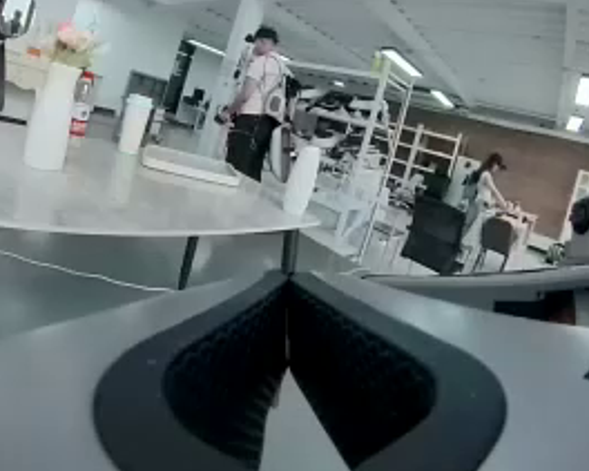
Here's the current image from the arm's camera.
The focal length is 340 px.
**Question:** How far is pixel (143, 291) to pixel (61, 277)? In metres, please. Just the number.
**Answer:** 0.42

**Question:** Can you measure pixel (210, 177) to pixel (369, 210)? In metres, please. Just the number.
**Answer:** 2.55

**Question:** Tell me the distance from the viewpoint to pixel (329, 197). In metres, please. Just the number.
**Answer:** 3.33

**Question:** How far off is pixel (143, 291) from whoever took this picture? In metres, please. Just the number.
**Answer:** 1.77

**Question:** From the camera, how far is pixel (500, 41)? In metres, please. Just the number.
**Answer:** 3.26

**Question:** depth from camera for pixel (447, 5)
In metres, please. Just the number.
**Answer:** 2.87

**Question:** So how far away from us is pixel (369, 210) in this picture? In metres, please. Just the number.
**Answer:** 3.38

